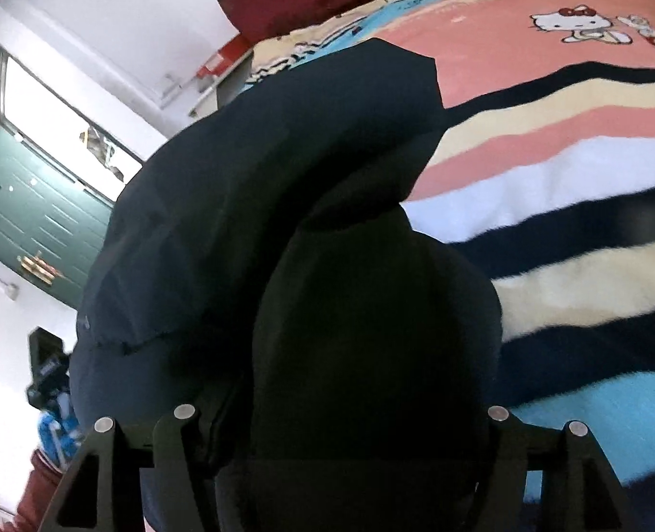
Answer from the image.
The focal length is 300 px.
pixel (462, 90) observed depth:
26.4cm
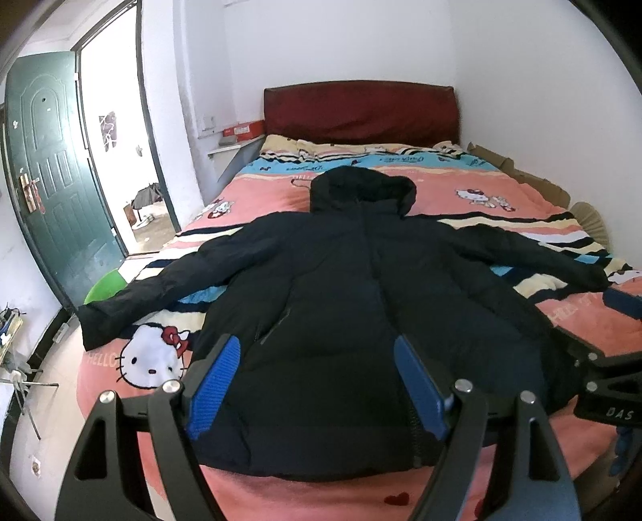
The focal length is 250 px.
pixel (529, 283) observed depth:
36.4cm
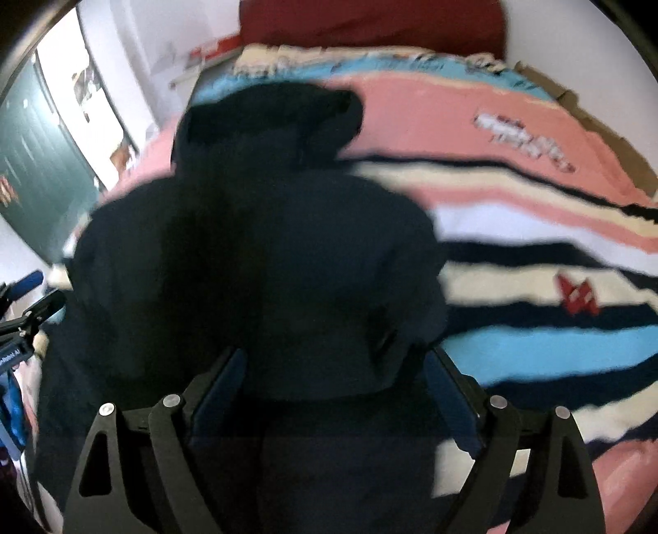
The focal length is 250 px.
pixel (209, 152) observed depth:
29.2cm
